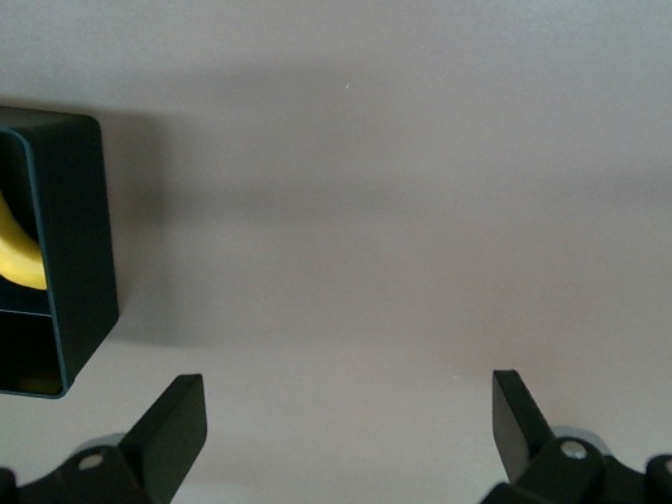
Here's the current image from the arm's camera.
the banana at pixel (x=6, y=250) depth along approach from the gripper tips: 28.4 centimeters.
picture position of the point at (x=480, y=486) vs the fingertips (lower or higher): Lower.
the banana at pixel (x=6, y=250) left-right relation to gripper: Left.
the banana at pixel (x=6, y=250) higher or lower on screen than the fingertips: Higher.
